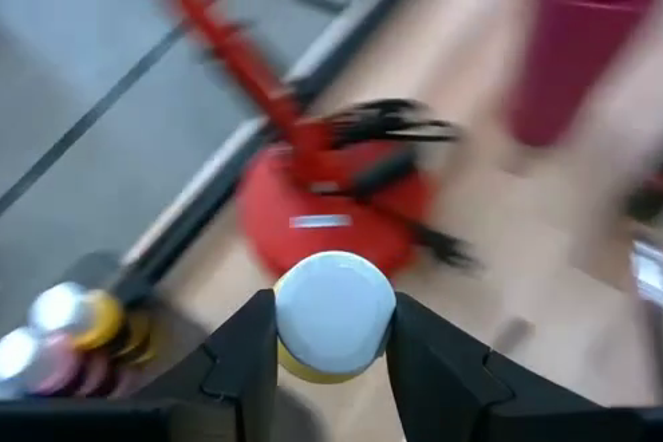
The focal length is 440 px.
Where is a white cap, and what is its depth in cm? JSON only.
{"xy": [335, 292], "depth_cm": 9.8}
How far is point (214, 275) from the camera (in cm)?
34.9
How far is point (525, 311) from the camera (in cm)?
28.9
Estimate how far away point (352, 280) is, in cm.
9.9
